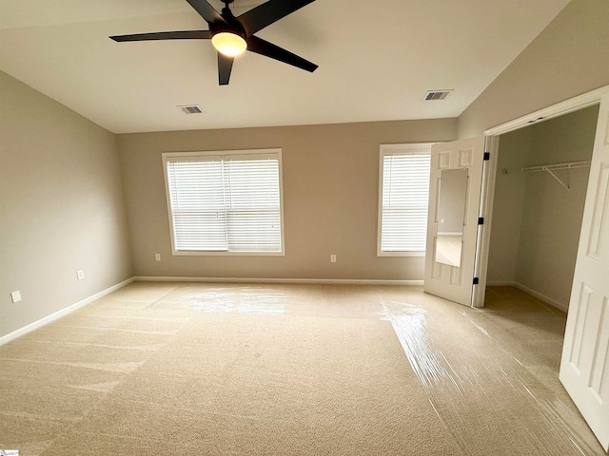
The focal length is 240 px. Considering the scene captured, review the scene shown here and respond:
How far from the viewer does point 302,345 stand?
2.34 meters

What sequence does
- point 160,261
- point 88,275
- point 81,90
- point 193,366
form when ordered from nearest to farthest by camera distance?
point 193,366 → point 81,90 → point 88,275 → point 160,261

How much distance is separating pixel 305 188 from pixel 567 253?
341 cm

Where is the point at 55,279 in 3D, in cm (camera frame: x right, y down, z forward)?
(-314, 65, 298)

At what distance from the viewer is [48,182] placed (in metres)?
2.88

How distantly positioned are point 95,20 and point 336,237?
344cm

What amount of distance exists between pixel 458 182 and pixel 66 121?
516cm

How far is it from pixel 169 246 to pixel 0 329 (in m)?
1.95

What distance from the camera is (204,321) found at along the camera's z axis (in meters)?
2.80

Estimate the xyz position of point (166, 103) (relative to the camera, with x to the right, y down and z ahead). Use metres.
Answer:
(-1.78, -1.61, 3.04)

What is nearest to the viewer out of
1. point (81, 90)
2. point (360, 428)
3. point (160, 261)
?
point (360, 428)

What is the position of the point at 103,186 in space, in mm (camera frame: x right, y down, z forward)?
(-3067, -631, 3604)

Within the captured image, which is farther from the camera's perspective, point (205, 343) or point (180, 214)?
point (180, 214)

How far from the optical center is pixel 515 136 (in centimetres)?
337

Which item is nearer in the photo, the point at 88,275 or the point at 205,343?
the point at 205,343

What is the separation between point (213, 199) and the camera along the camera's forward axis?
12.8ft

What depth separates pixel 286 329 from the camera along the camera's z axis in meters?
2.62

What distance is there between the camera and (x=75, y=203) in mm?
3207

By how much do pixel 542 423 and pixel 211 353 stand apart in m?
2.52

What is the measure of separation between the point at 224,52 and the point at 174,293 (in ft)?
10.9

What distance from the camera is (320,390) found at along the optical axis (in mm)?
1785

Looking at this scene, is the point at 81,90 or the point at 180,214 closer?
the point at 81,90

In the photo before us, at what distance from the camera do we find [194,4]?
1.26 metres
